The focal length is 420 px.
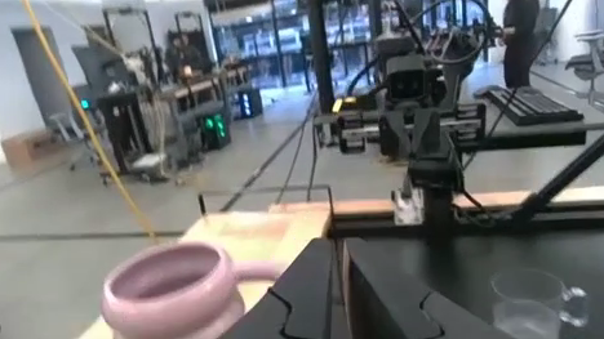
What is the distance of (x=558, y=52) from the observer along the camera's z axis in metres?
5.12

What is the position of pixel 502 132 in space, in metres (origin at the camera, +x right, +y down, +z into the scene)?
(0.554, -0.102, 1.158)

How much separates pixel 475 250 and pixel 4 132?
266.29 inches

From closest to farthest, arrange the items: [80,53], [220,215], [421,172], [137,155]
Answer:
1. [220,215]
2. [421,172]
3. [80,53]
4. [137,155]

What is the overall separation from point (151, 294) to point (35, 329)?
2.40 m

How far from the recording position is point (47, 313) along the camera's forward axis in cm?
227.2

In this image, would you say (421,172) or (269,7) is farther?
(269,7)

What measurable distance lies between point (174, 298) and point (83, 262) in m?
3.03

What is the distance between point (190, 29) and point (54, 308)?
409.4 centimetres

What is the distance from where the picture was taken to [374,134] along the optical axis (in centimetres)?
55.8

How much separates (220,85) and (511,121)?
15.605ft

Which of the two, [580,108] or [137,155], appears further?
[137,155]

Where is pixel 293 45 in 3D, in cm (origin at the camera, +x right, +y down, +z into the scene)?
(-11.5, -163.2, 559.2)

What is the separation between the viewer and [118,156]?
193.39 inches

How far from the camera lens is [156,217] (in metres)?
3.47

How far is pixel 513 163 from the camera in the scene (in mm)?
3152

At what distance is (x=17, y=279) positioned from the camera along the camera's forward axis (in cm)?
274.3

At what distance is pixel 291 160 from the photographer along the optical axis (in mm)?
4436

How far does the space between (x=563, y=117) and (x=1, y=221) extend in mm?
4628

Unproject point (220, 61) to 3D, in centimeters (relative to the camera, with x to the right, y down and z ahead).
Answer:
(-108.5, -142.5, 556.0)

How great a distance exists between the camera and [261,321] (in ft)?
0.21

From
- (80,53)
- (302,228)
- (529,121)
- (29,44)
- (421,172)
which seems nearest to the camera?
(302,228)

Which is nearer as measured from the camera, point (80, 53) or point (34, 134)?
point (80, 53)
